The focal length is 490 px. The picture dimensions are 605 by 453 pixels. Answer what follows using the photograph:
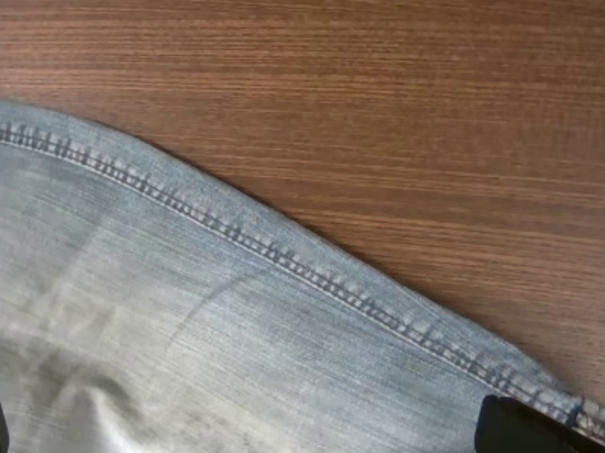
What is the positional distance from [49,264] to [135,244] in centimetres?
4.9

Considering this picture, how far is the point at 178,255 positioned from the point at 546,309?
0.18 m

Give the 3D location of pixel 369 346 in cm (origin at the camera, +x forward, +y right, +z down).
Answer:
(24.0, 3.1, 5.8)

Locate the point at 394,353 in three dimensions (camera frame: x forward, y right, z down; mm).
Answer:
(239, 43, 61)

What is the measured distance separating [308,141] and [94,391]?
0.17 metres

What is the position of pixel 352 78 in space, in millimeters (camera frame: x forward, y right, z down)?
(245, 24, -72)

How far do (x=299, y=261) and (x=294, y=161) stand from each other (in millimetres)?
49

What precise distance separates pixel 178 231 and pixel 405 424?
0.476 ft

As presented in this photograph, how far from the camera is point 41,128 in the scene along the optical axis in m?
0.25

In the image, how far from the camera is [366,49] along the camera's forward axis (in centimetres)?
24.5

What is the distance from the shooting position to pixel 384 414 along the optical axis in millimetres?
238

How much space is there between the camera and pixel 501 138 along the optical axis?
0.24 meters

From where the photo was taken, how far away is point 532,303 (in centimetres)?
23.9

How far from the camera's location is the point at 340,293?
0.793 feet

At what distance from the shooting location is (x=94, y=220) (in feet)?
0.81

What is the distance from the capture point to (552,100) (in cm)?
24.2

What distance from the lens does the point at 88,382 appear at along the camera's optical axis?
243 millimetres

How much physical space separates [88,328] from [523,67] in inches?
9.79
